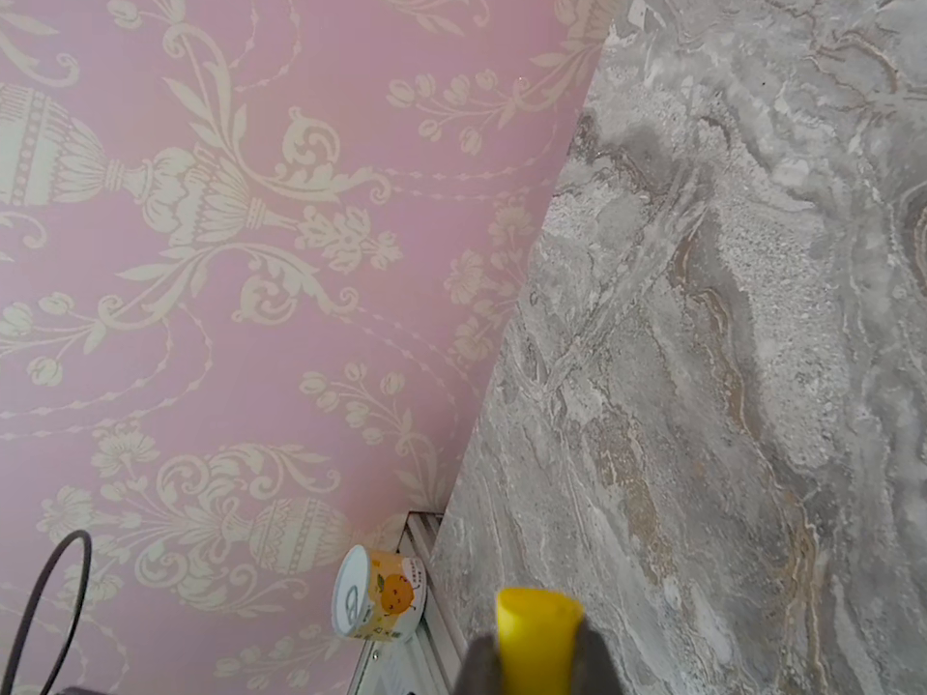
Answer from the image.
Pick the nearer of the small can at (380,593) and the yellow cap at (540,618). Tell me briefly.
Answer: The nearer one is the yellow cap.
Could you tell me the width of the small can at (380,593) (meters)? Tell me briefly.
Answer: Maybe 0.088 m.
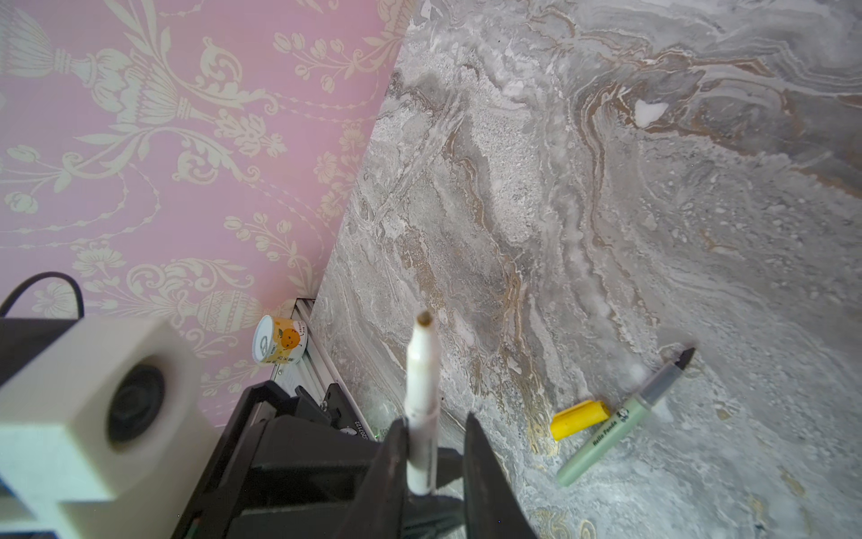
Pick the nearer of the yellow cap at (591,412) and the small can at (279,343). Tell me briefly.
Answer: The nearer one is the yellow cap.
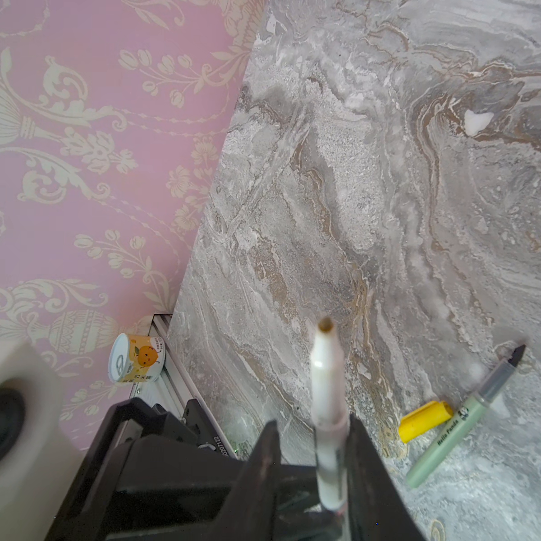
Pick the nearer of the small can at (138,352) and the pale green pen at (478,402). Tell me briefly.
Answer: The nearer one is the pale green pen.
